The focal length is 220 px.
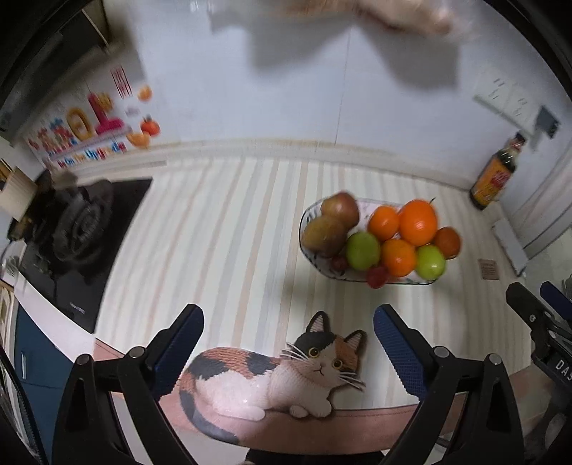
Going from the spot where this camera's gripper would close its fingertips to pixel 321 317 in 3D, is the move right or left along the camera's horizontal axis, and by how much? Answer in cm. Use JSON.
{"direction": "right", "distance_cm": 5.1}

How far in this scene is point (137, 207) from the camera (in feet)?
1.37

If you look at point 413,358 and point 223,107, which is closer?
point 413,358

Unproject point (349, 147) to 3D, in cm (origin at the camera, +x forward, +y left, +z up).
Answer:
(42.9, -13.3, 20.6)

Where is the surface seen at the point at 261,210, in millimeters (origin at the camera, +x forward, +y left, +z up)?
(405, 50, 61)

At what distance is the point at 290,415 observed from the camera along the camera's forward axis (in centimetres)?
23.9

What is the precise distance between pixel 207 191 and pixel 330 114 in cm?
29.5

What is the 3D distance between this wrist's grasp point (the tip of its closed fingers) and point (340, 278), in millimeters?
196

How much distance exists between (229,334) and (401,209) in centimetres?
34.5

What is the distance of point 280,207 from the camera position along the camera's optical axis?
0.41 m

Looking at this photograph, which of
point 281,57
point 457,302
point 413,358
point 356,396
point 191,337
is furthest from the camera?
point 457,302

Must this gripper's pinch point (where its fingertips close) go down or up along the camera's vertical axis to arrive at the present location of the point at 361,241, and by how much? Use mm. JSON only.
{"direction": "up", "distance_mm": 36}

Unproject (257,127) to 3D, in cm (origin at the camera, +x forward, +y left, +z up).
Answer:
(41.3, 6.4, 24.3)

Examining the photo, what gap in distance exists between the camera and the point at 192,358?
0.28 metres

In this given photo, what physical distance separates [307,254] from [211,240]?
0.573 feet

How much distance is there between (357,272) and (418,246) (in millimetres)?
120

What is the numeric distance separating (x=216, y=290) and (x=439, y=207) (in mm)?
489

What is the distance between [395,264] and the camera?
291 mm

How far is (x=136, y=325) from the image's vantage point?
297 mm

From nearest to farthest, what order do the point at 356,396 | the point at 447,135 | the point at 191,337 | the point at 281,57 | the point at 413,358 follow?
1. the point at 413,358
2. the point at 191,337
3. the point at 356,396
4. the point at 281,57
5. the point at 447,135

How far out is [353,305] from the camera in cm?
31.7

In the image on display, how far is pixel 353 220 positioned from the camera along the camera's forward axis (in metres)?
0.34

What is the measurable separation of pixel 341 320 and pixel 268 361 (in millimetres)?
122

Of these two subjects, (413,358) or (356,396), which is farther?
(356,396)

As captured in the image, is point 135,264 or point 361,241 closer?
point 361,241

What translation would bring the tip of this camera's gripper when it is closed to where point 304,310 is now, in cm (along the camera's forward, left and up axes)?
(18.6, -2.6, -6.6)

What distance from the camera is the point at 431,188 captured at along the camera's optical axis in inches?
17.04
